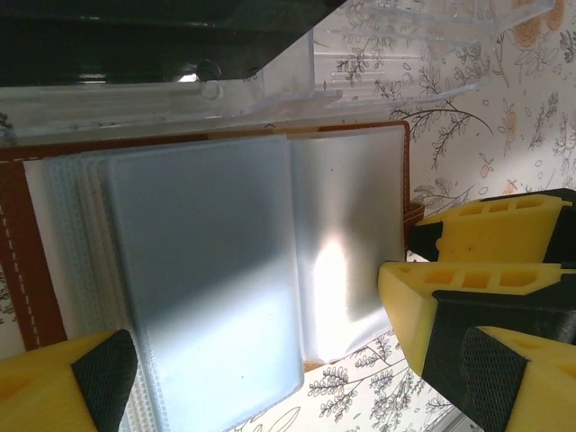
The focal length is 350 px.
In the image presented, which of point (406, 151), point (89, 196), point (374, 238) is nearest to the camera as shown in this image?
point (89, 196)

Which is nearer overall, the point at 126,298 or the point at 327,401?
the point at 126,298

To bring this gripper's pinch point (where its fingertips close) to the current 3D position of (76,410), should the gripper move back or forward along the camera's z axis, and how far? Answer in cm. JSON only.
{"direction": "back", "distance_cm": 2.2}

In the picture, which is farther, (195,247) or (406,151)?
(406,151)

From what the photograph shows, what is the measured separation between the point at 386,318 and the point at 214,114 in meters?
0.115

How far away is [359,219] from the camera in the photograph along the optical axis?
13.9cm

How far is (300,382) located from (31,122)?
123 mm

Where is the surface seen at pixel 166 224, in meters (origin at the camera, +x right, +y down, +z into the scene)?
(-0.033, 0.002, 0.093)

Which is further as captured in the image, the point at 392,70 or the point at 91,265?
the point at 392,70

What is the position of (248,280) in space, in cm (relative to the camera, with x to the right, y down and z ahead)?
(-1.3, 2.0, 11.2)

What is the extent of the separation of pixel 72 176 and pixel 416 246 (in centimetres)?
14.9

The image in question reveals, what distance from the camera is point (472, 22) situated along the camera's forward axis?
0.189m

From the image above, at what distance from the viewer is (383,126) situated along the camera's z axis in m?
0.159

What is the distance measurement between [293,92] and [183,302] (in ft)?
0.276

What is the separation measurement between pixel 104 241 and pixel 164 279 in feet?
0.059

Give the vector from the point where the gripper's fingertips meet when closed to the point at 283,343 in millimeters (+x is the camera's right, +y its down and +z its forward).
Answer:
(-5, 11, 31)

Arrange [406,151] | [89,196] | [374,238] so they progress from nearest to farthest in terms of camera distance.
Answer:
[89,196] < [374,238] < [406,151]

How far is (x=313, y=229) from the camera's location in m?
0.128

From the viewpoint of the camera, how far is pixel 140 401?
3.97 inches

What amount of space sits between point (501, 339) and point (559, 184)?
0.933ft

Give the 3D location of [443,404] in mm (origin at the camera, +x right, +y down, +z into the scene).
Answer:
(105, 129, 238)

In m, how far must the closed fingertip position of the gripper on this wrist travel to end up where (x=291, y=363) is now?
0.041

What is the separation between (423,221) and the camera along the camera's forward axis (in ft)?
0.565

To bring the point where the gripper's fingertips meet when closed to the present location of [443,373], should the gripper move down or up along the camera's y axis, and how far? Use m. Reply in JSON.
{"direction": "down", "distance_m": 0.019}

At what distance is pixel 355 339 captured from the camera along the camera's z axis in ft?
0.494

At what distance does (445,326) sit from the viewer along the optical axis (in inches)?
4.36

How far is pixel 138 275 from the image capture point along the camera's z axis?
91mm
